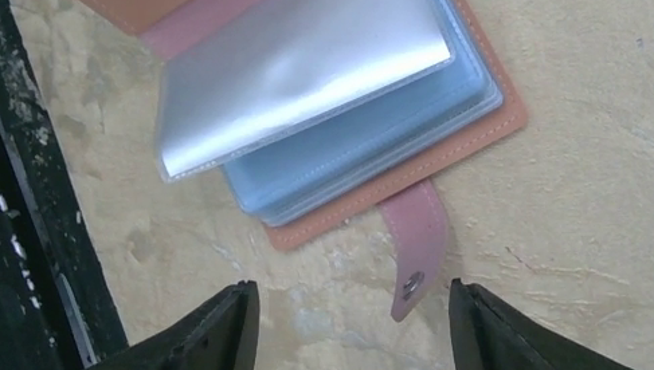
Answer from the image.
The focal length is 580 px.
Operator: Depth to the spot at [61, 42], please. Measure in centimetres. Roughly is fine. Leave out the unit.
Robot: 24
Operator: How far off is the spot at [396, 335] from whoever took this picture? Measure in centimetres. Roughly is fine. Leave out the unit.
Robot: 22
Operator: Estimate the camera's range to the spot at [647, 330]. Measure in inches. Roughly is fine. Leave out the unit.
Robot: 8
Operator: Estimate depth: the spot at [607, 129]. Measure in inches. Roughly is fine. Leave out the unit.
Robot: 7
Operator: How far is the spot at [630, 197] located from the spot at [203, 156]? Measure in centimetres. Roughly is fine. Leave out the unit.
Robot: 14
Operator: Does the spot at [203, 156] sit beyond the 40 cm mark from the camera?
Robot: no
